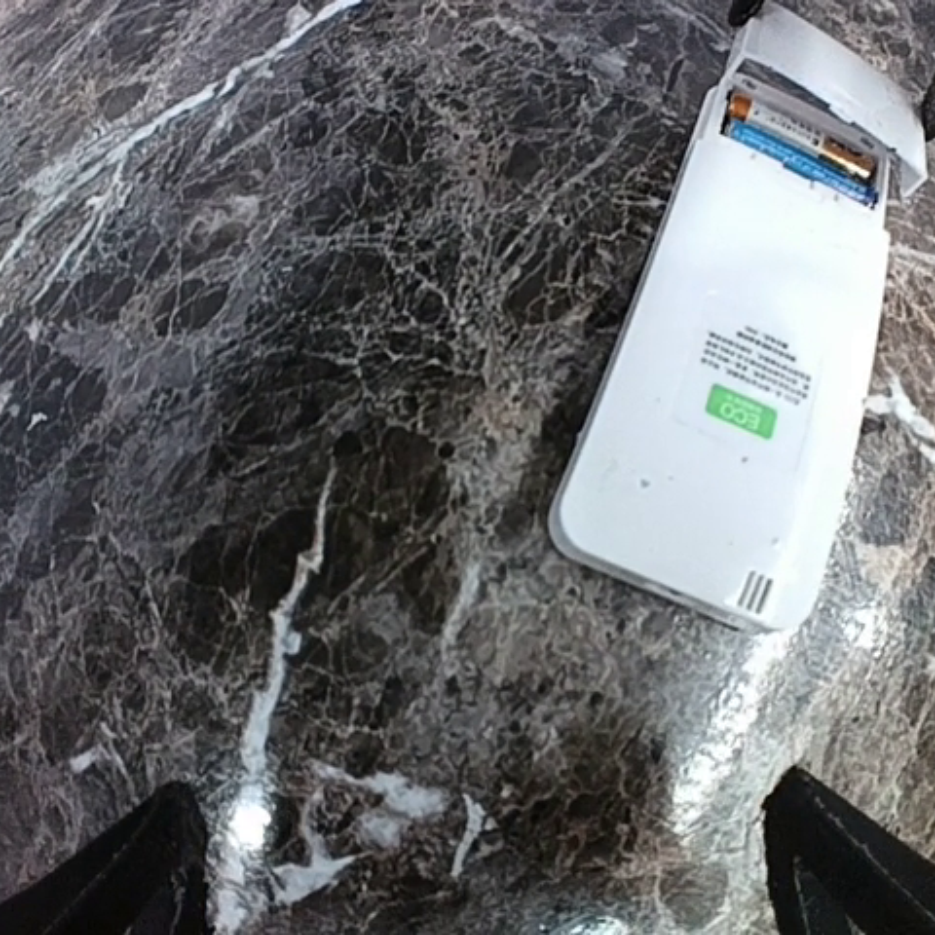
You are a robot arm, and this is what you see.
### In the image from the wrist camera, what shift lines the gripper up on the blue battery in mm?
Right: 74 millimeters and up: 102 millimeters.

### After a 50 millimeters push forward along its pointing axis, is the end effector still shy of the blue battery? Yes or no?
Yes.

